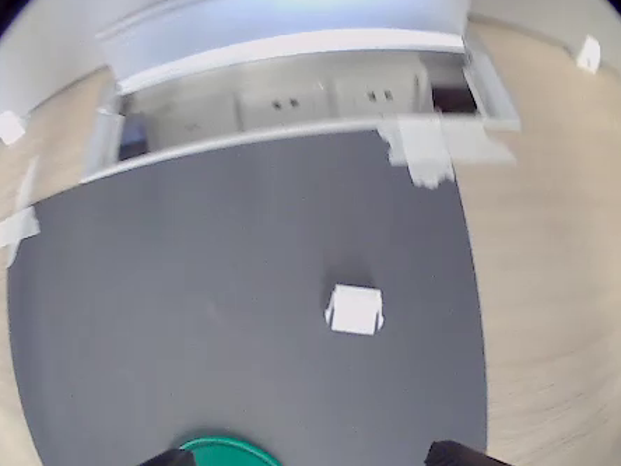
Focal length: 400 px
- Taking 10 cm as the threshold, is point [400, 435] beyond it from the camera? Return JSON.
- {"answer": true}
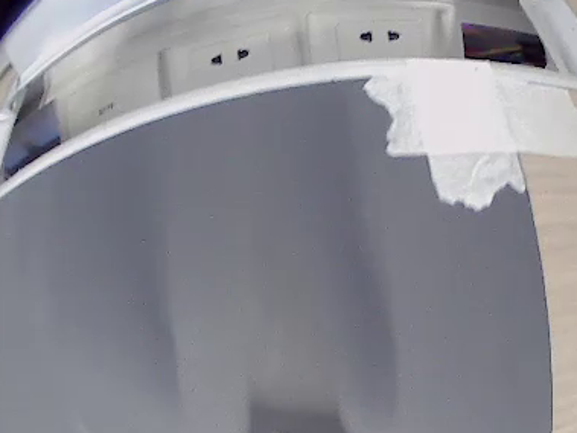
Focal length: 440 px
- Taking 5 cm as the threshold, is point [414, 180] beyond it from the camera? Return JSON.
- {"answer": true}
